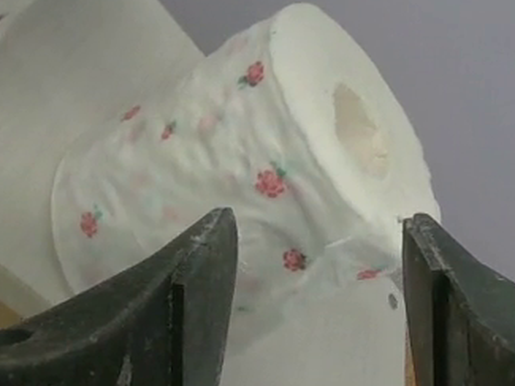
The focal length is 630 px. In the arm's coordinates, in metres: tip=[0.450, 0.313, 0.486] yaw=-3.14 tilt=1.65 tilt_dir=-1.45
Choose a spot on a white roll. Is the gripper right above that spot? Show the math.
White roll: pixel (286, 130)
Where the gripper would land: (5, 367)
Offset right in the image ≈ 0.003 m
Offset up in the image ≈ 0.050 m
Image right, in the arm's axes = (cos(yaw), sin(yaw)) = (cos(-3.14), sin(-3.14)) = (-1.000, -0.002)
Image up, in the arm's axes = (-sin(yaw), cos(yaw)) = (0.002, -1.000)
Move = offset right × image right + offset up × image up = 0.003 × (-1.000, -0.002) + 0.050 × (0.002, -1.000) = (-0.003, -0.050) m
New position = tip + move = (0.450, 0.313) + (-0.003, -0.050) = (0.447, 0.263) m
Distance to move = √((-0.003)² + (-0.050)²) = 0.050 m
Lined up (within 0.02 m)? 0.050 ≥ 0.02, so no
